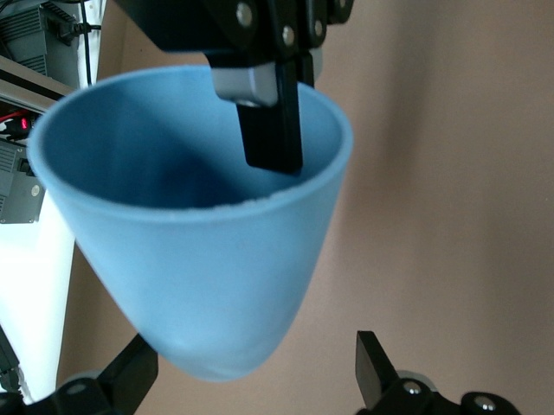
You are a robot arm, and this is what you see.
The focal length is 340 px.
### left or right to line up w/ the light-blue cup?
1) right
2) left
2

### In the camera on the hand, the light-blue cup is how much up or down from the gripper center line?
1) 60 millimetres down
2) 60 millimetres up
2

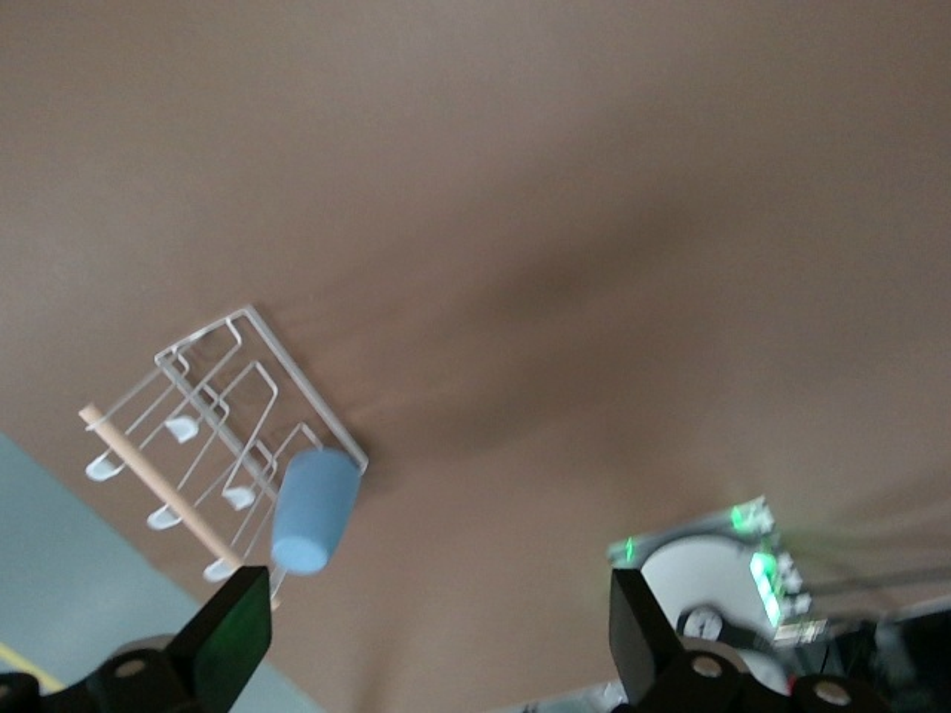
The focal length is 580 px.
### left or right to line up w/ the light-blue cup?
1) left
2) right
1

